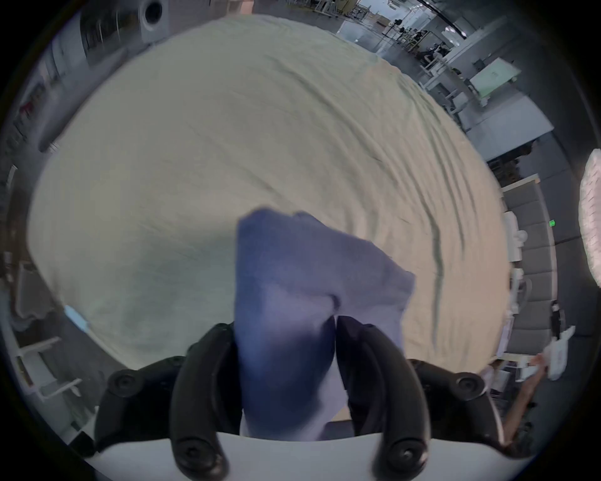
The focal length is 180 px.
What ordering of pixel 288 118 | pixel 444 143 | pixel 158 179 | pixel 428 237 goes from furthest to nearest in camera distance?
1. pixel 444 143
2. pixel 428 237
3. pixel 288 118
4. pixel 158 179

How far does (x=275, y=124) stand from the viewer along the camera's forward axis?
227mm

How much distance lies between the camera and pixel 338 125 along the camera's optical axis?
0.261 metres

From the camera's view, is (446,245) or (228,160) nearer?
(228,160)

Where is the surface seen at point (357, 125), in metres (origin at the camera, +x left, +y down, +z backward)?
(-0.107, -0.218, -0.277)

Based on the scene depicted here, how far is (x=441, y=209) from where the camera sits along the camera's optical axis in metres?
0.307

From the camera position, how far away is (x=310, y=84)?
10.61 inches

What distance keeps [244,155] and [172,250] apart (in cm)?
14.6

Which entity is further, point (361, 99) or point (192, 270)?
point (361, 99)

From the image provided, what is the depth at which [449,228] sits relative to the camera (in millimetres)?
305

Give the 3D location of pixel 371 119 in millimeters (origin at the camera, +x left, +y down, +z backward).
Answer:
(-146, -254, -295)

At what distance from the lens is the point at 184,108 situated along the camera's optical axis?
190 millimetres

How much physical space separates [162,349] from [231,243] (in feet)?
0.496

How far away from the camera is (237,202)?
0.194m

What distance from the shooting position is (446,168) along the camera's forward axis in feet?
1.176

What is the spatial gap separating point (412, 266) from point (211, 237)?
29.0cm

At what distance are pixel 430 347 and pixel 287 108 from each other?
48.6 centimetres

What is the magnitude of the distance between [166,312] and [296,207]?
196 mm

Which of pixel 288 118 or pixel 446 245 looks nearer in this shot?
pixel 288 118

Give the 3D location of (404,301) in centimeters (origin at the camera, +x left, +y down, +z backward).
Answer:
(-15.6, 9.1, -22.8)

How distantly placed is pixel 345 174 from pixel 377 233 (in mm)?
98

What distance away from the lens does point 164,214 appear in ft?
0.544

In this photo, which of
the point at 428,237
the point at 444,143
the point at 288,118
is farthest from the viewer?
the point at 444,143
